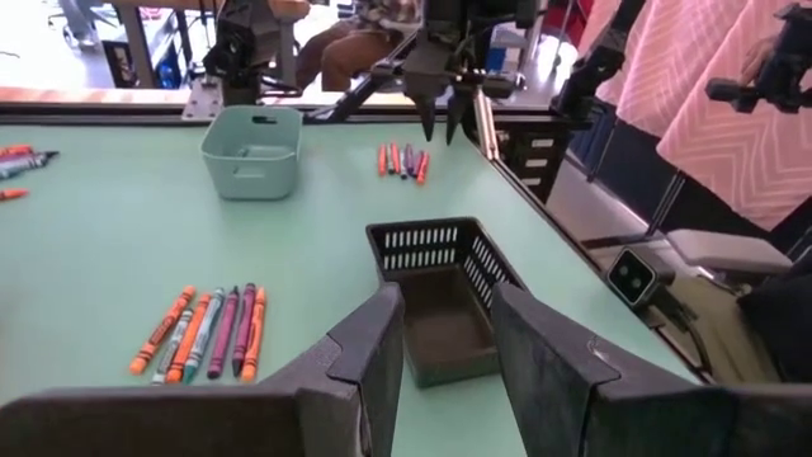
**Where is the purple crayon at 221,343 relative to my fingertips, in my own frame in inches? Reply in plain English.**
6.0 inches left, 5.0 inches down and 6.4 inches forward, gripper frame.

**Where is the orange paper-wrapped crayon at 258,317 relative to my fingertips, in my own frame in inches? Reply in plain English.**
5.2 inches left, 4.8 inches down and 7.4 inches forward, gripper frame.

